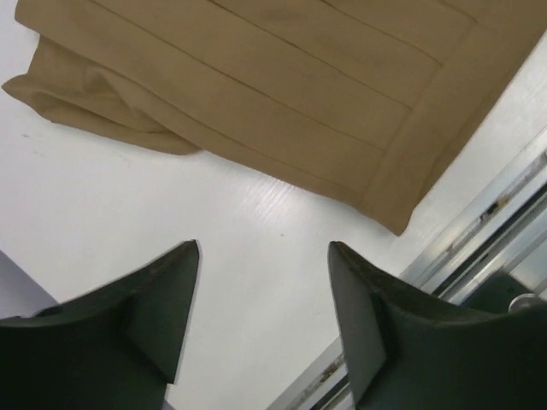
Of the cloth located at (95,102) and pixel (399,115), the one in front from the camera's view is pixel (399,115).
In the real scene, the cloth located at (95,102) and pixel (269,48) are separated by 7.2 in, point to point.
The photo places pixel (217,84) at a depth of 11.9 in.
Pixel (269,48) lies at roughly 11.3 in from the camera.
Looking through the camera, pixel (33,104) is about 13.0 in away.
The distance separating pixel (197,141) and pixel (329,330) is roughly 8.7 in.
